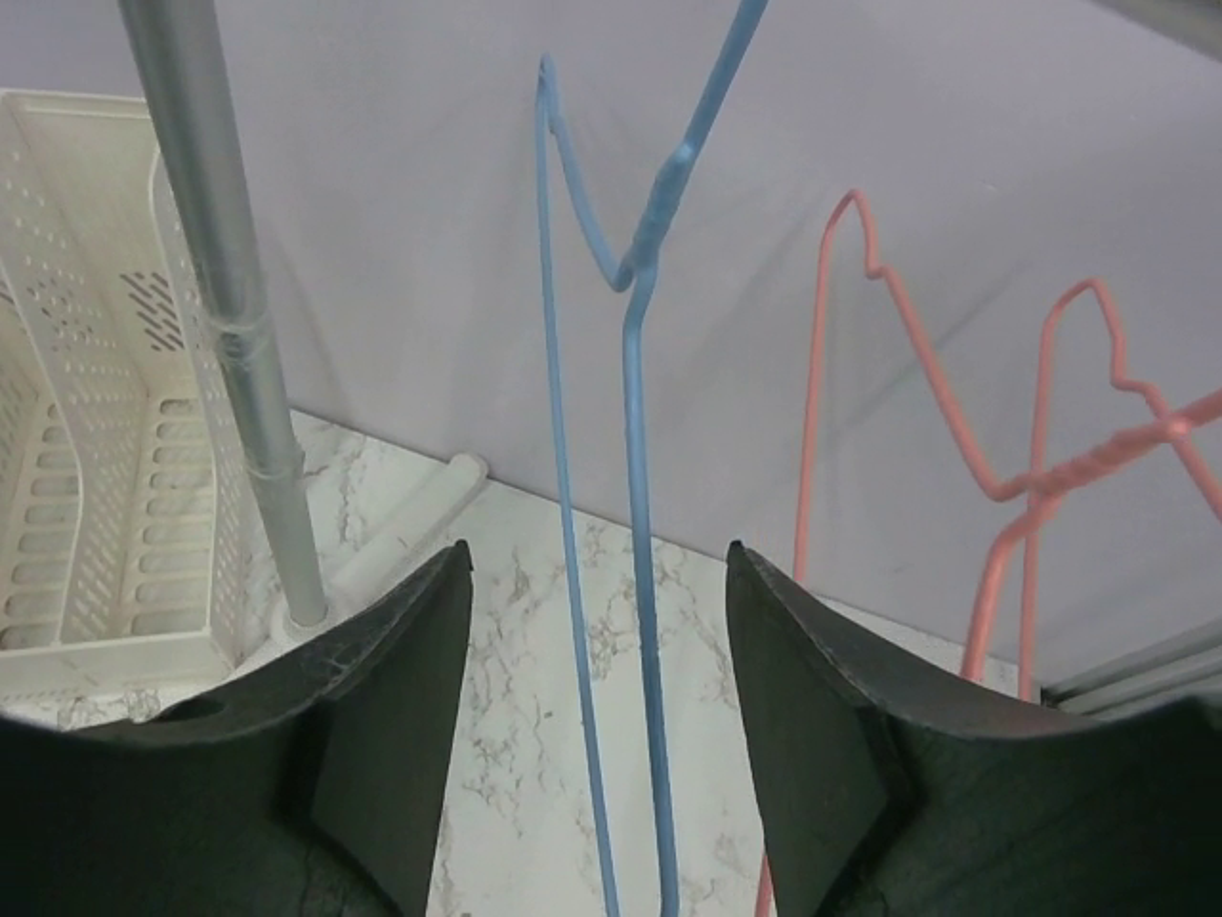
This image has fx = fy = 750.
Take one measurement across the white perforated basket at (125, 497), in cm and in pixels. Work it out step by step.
Physical size: about 36.3 cm
Opposite edges: (124, 100), (124, 686)
Size in the image = 686 - 100 = 586 px
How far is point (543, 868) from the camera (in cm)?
50.4
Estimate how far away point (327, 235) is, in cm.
48.4
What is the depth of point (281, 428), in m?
0.31
